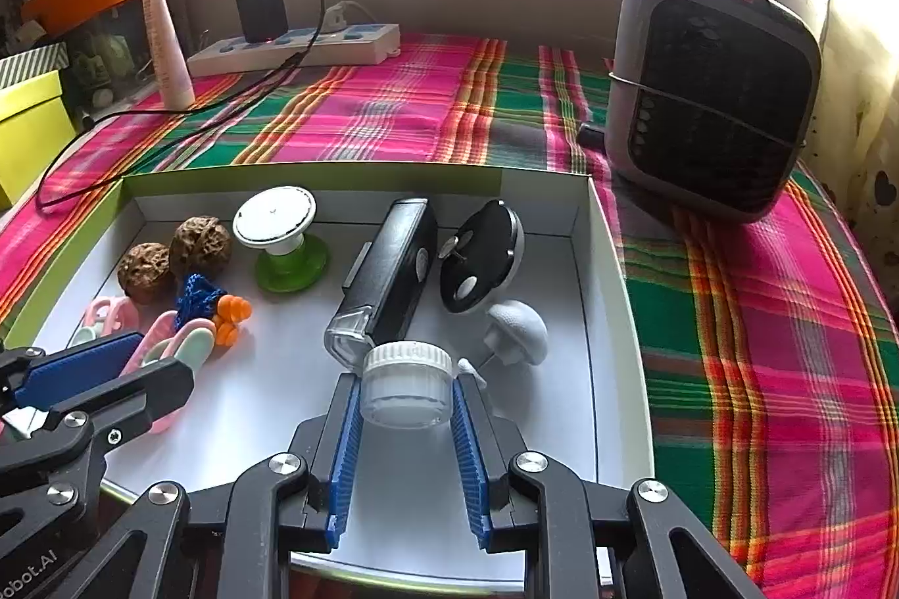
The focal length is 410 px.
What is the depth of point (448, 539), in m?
0.100
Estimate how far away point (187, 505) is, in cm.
6.5
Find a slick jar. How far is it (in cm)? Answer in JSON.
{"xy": [407, 386], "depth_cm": 10.7}
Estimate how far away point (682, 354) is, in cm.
13.3
